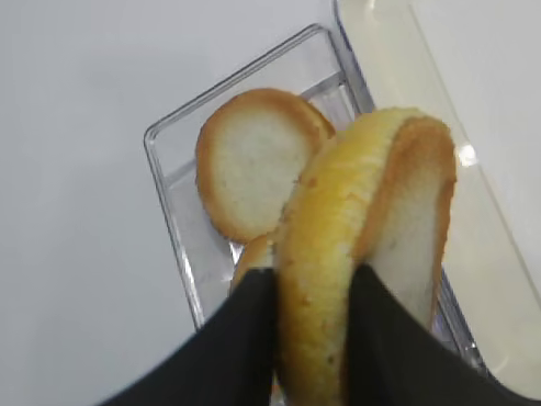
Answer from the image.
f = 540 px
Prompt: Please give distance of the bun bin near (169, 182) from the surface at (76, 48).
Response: 6.1 inches

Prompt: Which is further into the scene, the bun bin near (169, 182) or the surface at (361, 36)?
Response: The bun bin near (169, 182)

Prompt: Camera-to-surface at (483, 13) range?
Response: 11.6 inches

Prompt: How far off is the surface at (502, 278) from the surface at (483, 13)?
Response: 5.7 inches

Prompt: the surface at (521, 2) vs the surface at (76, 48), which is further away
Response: The surface at (76, 48)

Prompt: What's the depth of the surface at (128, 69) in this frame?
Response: 16.7 inches

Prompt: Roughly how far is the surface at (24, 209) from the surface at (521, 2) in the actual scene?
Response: 15.8 inches

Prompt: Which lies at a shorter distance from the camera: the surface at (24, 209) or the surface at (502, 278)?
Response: The surface at (502, 278)

